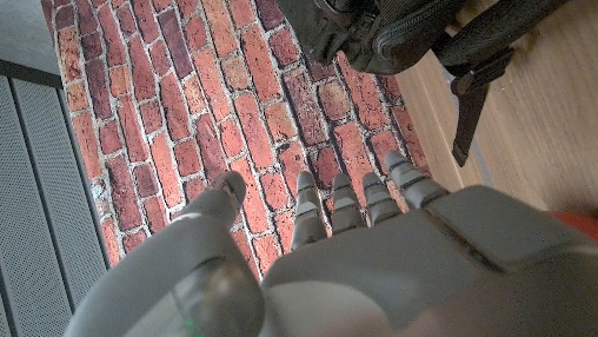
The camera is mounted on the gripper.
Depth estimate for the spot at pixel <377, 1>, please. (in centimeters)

It's about 18.6 centimeters away.

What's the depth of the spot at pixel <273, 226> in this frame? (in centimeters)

Somewhere near 62.7 centimeters.

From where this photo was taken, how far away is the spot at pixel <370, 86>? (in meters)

Roughly 0.587 meters.

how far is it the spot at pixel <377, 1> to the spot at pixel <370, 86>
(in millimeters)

It's about 419 millimeters.

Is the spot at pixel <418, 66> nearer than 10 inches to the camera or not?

no

